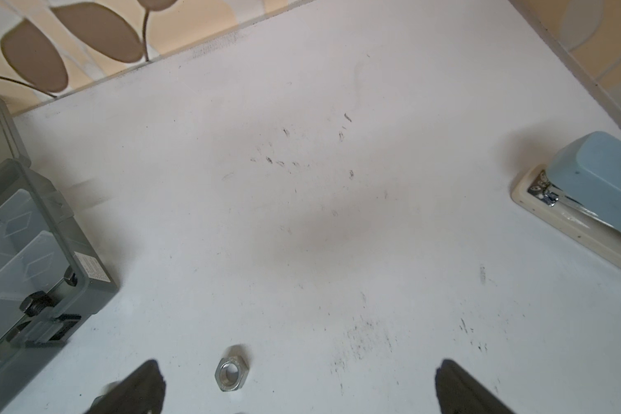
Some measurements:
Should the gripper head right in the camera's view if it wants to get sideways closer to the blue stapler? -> yes
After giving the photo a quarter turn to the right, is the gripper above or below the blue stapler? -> above
